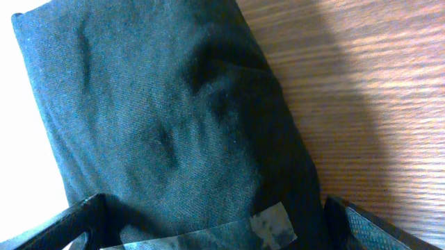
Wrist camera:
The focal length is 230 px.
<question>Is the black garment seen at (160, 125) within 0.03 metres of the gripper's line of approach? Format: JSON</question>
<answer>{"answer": false}</answer>
